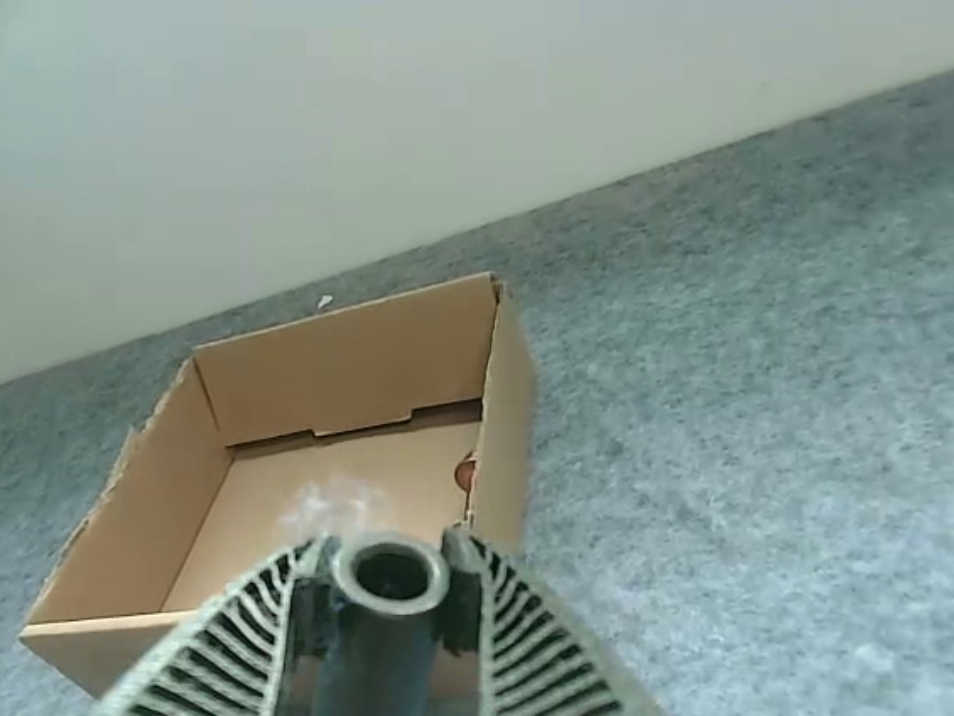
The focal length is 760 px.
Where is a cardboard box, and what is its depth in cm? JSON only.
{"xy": [336, 421], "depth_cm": 34.3}
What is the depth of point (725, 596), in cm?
22.0
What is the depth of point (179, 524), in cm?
32.5
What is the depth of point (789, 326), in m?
0.291
